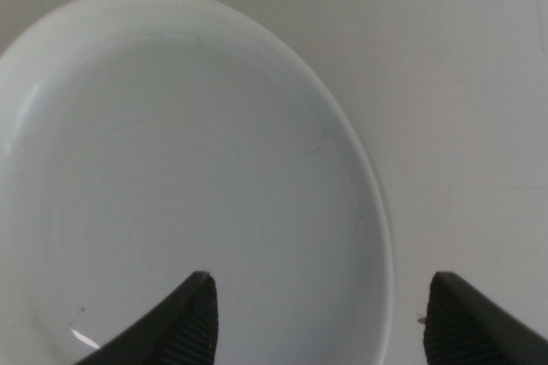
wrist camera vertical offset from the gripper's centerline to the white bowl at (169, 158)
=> Up 0.019 metres.
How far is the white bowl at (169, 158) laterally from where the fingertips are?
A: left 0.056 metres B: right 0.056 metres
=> A
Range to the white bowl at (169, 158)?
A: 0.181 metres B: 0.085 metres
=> A
